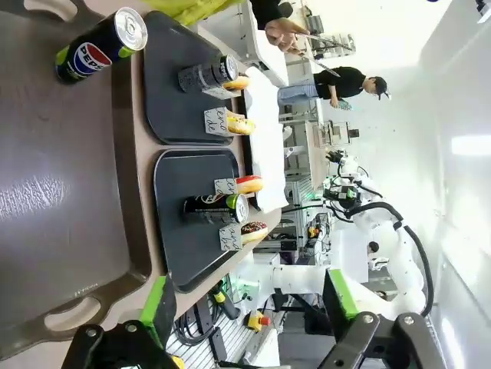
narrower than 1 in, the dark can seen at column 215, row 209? No
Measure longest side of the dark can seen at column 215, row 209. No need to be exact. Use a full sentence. The maximum extent of the dark can seen at column 215, row 209 is roughly 5 in.
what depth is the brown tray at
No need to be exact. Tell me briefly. The depth of the brown tray is 11 in.
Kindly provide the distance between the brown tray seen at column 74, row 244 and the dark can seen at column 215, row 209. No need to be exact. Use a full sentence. The straight-line distance between the brown tray seen at column 74, row 244 and the dark can seen at column 215, row 209 is 10 in.
